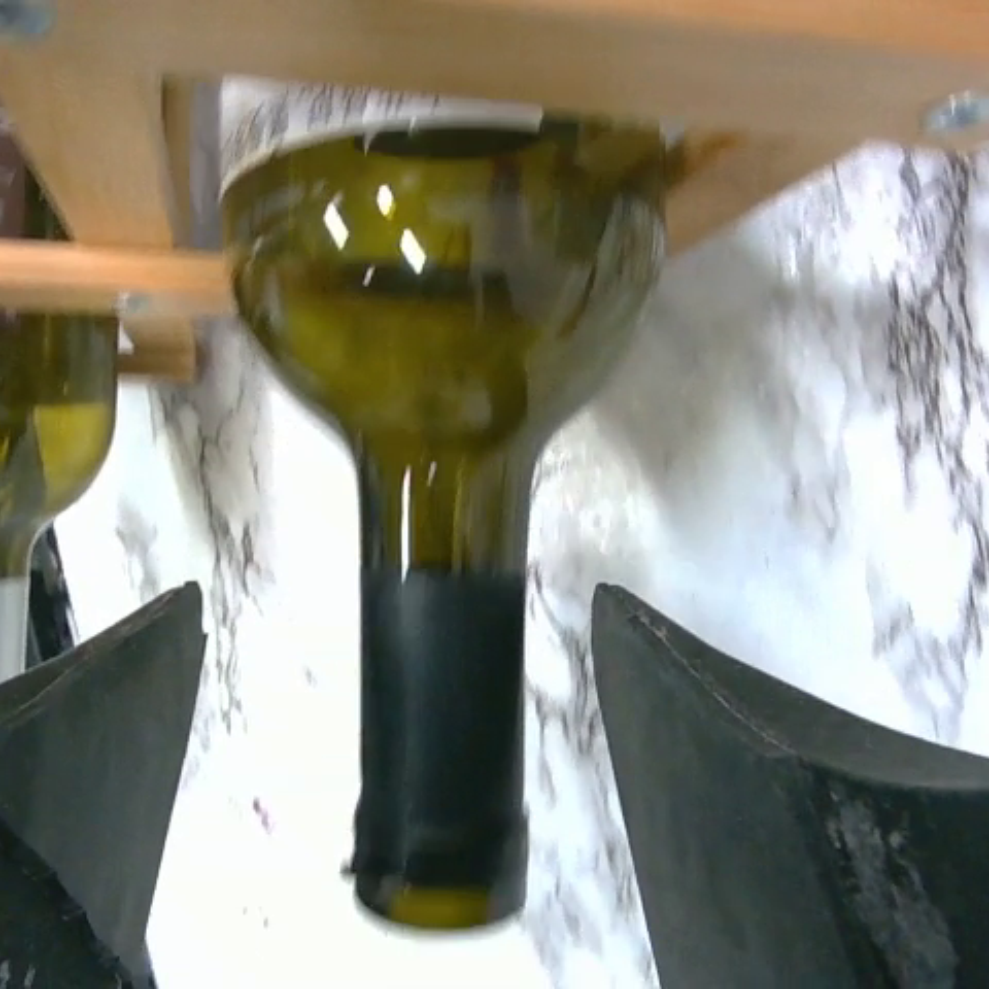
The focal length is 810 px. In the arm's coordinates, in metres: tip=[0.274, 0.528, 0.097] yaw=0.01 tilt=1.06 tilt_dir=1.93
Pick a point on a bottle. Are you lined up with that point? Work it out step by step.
Bottle: at (446, 258)
Where the gripper would land, going straight down: (553, 594)
Error right in the picture ≈ 0.028 m (as if seen from straight overhead; perspective puts the point's pixel left of the landing spot)
Error up in the picture ≈ 0.050 m
Picture right, in the arm's axes = (cos(yaw), sin(yaw)) = (cos(0.01), sin(0.01)) = (1.000, 0.010)
Picture up, in the arm's axes = (-sin(yaw), cos(yaw)) = (-0.010, 1.000)
Move = error right × picture right + error up × picture up = 0.028 × (1.000, 0.010) + 0.050 × (-0.010, 1.000) = (0.028, 0.050) m
New position = tip + move = (0.274, 0.528) + (0.028, 0.050) = (0.302, 0.578) m
Length of the move = √(0.028² + 0.050²) = 0.057 m
Lined up (within 0.02 m)? 0.057 ≥ 0.02, so no
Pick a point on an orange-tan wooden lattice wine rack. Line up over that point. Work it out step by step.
Orange-tan wooden lattice wine rack: at (775, 87)
Where the gripper would land, going straight down: (553, 594)
Error right in the picture ≈ 0.073 m
Error up in the picture ≈ 0.060 m
Picture right, in the arm's axes = (cos(yaw), sin(yaw)) = (cos(0.01), sin(0.01)) = (1.000, 0.010)
Picture up, in the arm's axes = (-sin(yaw), cos(yaw)) = (-0.010, 1.000)
Move = error right × picture right + error up × picture up = 0.073 × (1.000, 0.010) + 0.060 × (-0.010, 1.000) = (0.072, 0.061) m
New position = tip + move = (0.274, 0.528) + (0.072, 0.061) = (0.346, 0.589) m
Length of the move = √(0.072² + 0.061²) = 0.094 m
Lined up to begin with (within 0.02 m)? 0.094 ≥ 0.02, so no
